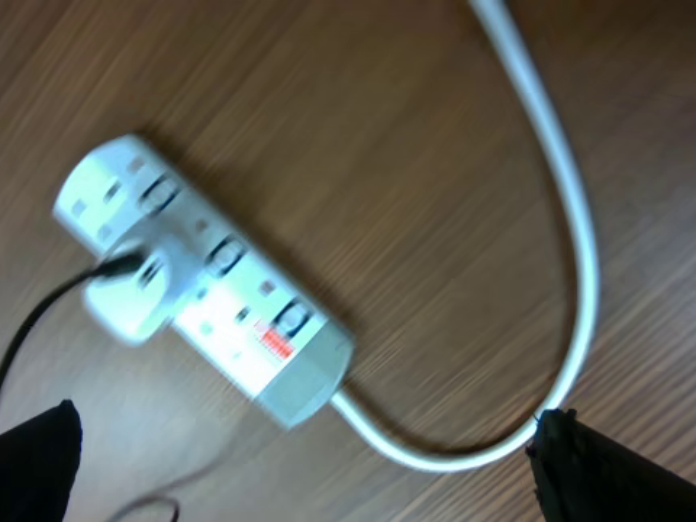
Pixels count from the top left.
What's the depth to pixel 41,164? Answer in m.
Pixel 41,164 sits about 0.304 m away.
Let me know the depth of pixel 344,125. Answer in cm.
Depth: 28.3 cm.
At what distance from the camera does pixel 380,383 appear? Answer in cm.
I'd say 30.2 cm.
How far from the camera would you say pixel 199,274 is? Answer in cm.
About 26.7 cm.
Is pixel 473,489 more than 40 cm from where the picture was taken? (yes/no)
no
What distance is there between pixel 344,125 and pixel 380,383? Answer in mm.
Somewhere around 162 mm.
